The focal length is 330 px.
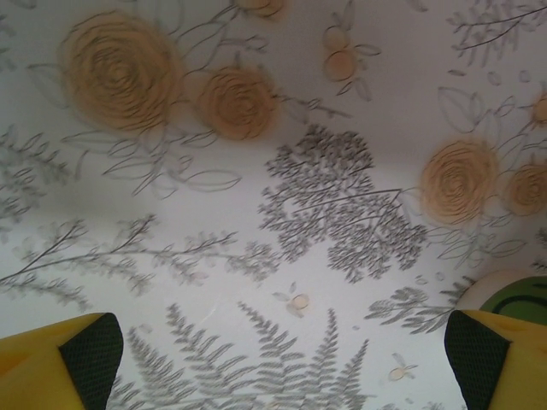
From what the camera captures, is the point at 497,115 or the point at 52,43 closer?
the point at 52,43

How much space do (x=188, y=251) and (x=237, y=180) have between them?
0.036 metres

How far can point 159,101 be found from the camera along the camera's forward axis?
121 mm

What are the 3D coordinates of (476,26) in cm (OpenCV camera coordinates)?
(8.3, -7.4, 13.7)

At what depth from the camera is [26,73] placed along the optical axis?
0.363ft

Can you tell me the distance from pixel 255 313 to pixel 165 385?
0.053 m

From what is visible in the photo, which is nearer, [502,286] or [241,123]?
[241,123]

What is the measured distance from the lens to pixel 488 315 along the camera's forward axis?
0.085 m

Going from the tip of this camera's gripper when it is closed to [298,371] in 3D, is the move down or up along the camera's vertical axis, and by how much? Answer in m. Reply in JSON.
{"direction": "down", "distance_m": 0.048}

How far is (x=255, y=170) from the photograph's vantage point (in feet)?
0.439

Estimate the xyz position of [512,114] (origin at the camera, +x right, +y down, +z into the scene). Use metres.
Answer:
(0.108, -0.042, 0.150)

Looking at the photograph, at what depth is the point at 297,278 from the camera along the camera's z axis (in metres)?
0.150

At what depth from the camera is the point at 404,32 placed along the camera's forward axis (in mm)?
132

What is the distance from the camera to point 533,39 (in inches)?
5.64

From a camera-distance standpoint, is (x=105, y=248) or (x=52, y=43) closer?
(x=52, y=43)

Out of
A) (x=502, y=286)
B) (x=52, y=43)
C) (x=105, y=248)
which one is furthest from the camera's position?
(x=502, y=286)

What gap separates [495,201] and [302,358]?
0.121 metres

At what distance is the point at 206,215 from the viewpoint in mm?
135

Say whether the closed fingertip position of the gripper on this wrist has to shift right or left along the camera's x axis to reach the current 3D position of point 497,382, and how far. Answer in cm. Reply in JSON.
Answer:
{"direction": "right", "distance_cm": 4.8}

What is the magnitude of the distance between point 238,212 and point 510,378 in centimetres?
9.9

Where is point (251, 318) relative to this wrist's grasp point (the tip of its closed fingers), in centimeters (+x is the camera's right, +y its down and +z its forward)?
(-1.3, 1.7, 5.7)

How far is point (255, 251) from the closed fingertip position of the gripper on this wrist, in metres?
0.052

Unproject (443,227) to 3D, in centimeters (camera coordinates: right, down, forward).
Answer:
(8.0, 1.1, 15.8)

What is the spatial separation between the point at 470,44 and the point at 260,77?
9.0cm

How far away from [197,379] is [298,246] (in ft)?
0.257

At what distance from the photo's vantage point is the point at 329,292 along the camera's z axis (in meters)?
0.155

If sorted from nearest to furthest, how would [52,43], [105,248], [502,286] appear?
1. [52,43]
2. [105,248]
3. [502,286]
